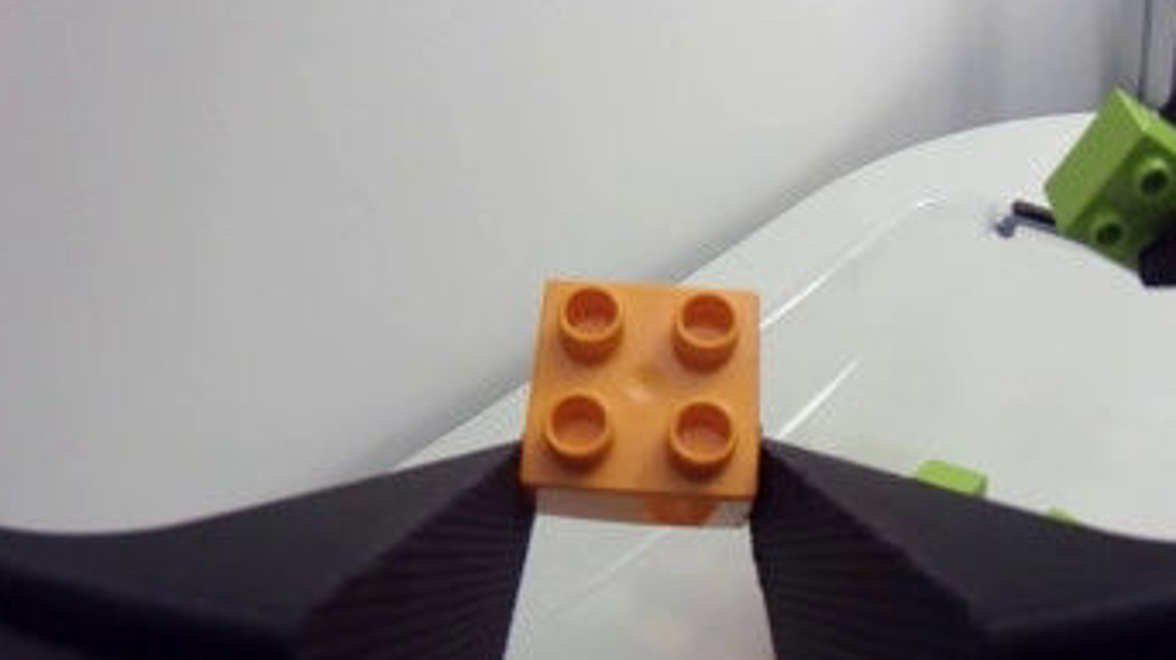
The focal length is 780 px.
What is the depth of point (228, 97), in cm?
34.9
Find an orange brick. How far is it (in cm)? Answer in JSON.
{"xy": [648, 397], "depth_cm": 10.3}
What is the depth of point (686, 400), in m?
0.103
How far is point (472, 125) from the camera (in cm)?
45.6
